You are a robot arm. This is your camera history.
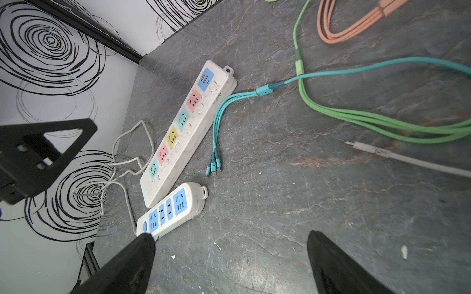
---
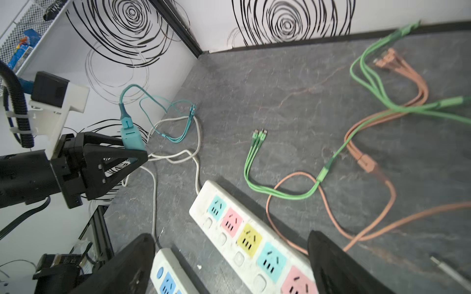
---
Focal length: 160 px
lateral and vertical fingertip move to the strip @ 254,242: 0.040 m right; 0.151 m down
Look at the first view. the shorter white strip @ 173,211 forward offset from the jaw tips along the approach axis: 0.145 m
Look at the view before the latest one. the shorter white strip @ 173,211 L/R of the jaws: left
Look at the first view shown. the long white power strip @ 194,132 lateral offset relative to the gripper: 0.061 m left
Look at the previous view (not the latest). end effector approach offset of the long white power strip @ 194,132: 0.214 m
